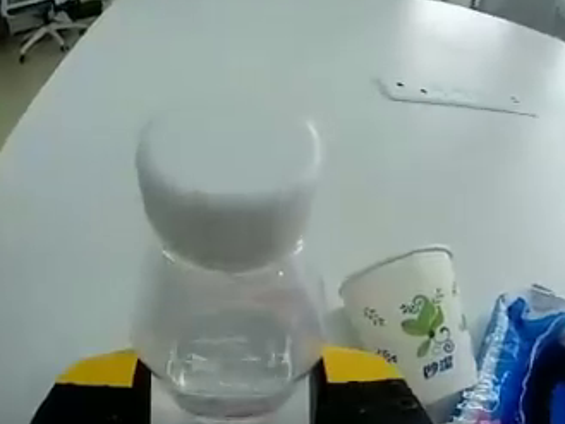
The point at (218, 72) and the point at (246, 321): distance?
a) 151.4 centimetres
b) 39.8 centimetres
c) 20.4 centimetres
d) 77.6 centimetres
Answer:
b) 39.8 centimetres
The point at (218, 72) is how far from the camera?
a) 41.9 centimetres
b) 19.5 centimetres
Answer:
a) 41.9 centimetres
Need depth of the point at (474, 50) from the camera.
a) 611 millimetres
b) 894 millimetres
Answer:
a) 611 millimetres
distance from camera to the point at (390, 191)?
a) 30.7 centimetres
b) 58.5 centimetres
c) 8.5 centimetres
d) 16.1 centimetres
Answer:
a) 30.7 centimetres
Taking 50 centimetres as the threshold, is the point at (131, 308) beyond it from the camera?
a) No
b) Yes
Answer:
a) No
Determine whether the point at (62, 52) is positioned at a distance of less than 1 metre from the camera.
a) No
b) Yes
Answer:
a) No
